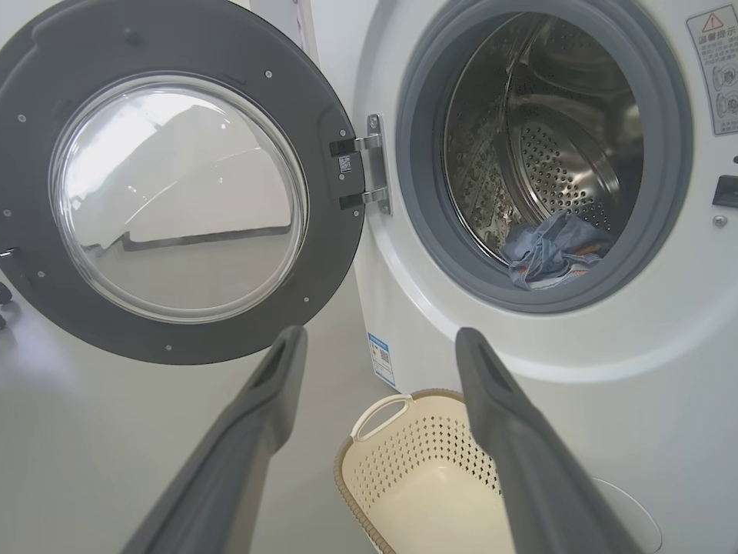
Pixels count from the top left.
I want to know how far point (592, 308) is from the camera. Tell me briefly.
From the lens, point (592, 308) is about 0.386 metres away.
I want to know how far point (438, 212) is from the camera. Tell me briefly.
From the lens, point (438, 212) is about 0.571 metres away.
I want to know how far point (41, 114) is from the camera. Tell me briefly.
From the lens, point (41, 114) is about 0.408 metres away.
I want to know how far point (162, 270) is from the camera. Tell me briefly.
From the lens, point (162, 270) is about 0.485 metres away.
I want to know how far point (648, 188) is from the camera. Tell me briefly.
From the lens, point (648, 188) is about 0.309 metres away.
I want to know how far point (220, 399) is from the camera. Tell me briefly.
From the lens, point (220, 399) is about 0.841 metres away.
